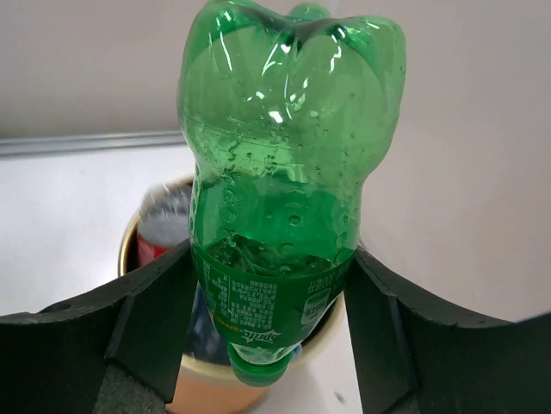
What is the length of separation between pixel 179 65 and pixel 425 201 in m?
0.56

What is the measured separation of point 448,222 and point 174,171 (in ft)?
1.74

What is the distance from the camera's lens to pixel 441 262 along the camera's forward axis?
548 millimetres

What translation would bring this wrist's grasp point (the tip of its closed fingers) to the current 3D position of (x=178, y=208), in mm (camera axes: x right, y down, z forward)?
(-95, -15, 177)

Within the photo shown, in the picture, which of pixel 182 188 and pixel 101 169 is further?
pixel 101 169

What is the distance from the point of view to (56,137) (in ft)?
2.31

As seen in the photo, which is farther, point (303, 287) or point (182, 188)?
point (182, 188)

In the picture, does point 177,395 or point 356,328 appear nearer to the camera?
point 356,328

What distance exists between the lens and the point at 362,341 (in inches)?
4.26

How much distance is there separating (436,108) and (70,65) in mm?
653

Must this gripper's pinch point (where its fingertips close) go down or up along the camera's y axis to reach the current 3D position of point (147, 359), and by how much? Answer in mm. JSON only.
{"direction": "down", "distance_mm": 24}

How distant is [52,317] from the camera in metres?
0.06

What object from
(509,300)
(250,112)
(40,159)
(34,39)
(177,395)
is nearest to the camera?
(250,112)

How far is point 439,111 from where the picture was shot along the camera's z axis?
51.1cm

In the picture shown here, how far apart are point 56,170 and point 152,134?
21.9 centimetres

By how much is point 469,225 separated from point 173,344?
0.49 metres

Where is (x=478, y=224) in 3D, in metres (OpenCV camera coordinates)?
(0.279, 0.029, 0.479)

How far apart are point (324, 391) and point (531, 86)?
19.81 inches

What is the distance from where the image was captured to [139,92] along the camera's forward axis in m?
0.72

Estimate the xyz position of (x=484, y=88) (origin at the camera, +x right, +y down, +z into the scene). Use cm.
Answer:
(26.7, -15.4, 44.3)

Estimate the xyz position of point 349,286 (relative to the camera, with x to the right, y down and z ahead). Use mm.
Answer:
(25, 31, 126)

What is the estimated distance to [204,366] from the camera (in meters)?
0.26

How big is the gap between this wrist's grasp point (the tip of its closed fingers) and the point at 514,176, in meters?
0.41

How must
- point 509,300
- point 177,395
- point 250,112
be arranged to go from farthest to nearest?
point 509,300 → point 177,395 → point 250,112

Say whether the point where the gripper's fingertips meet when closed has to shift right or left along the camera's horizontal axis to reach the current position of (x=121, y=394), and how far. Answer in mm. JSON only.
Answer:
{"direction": "left", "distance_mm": 33}

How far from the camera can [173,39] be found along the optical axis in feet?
2.17

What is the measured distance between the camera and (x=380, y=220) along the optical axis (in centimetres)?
66.7
